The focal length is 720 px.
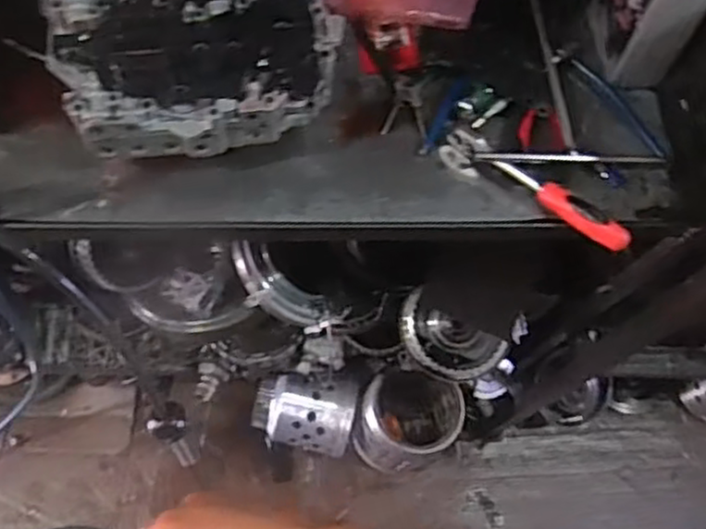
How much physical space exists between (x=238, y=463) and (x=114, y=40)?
0.90 m

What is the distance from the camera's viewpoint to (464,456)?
1379 millimetres

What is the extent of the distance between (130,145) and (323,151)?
189mm

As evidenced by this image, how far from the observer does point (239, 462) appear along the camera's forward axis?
1323mm

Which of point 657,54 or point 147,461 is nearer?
point 657,54

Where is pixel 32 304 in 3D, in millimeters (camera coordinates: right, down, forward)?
(-465, 57, 1043)

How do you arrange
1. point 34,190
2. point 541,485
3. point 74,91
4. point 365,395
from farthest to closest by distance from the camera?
point 541,485 → point 365,395 → point 34,190 → point 74,91

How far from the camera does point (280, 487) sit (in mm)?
1354

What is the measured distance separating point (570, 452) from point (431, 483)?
267 mm

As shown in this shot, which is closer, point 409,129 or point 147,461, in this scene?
point 409,129

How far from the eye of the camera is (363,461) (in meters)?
1.34

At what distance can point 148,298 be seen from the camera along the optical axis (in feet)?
3.35

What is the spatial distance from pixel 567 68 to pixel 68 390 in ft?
3.40

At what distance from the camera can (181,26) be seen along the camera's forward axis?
0.63 meters

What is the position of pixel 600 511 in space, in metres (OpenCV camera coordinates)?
(0.436, 0.431, 1.345)

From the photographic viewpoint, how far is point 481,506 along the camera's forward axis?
1.35m

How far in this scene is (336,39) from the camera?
63.5cm

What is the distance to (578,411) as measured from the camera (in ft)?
4.23

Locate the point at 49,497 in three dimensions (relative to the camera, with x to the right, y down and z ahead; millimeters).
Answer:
(-533, 403, 1295)

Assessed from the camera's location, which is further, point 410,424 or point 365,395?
point 410,424

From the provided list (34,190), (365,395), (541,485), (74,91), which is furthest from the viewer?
(541,485)

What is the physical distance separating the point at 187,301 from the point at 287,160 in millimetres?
301

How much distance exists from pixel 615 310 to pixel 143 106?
62.6 centimetres
